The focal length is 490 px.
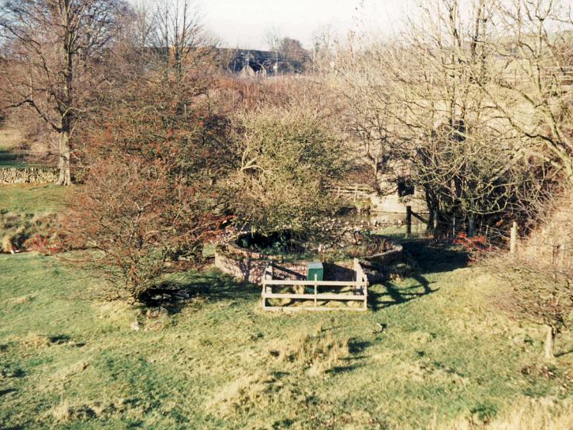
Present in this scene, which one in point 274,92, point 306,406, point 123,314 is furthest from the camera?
point 274,92

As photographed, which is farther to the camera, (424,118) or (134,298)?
(424,118)

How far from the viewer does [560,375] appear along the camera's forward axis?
359 inches

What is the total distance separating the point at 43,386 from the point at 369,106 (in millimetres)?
17847

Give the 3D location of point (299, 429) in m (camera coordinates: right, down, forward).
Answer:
(0.19, 3.29, 7.55)

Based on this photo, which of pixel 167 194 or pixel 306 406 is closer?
pixel 306 406

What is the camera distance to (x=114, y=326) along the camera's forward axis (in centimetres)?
1249

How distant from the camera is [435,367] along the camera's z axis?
950cm

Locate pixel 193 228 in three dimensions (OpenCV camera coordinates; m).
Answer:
(-2.79, 0.41, 14.73)

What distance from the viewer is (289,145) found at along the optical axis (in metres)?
18.5

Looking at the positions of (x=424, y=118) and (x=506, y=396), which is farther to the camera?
(x=424, y=118)

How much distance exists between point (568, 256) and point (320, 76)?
41872mm

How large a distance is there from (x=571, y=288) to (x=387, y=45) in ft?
51.3

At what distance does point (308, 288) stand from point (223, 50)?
70.2 m

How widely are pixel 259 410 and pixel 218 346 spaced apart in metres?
3.02

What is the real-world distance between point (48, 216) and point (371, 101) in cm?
1829

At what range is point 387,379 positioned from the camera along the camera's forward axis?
913 cm

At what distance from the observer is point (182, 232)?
573 inches

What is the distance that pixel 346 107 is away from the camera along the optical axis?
1506 inches

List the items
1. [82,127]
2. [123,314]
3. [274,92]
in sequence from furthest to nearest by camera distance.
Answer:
[274,92] > [82,127] > [123,314]

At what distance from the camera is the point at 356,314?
12.6m

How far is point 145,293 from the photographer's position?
13.8 metres

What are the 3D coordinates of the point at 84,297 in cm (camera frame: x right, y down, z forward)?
(-581, 238, 1419)
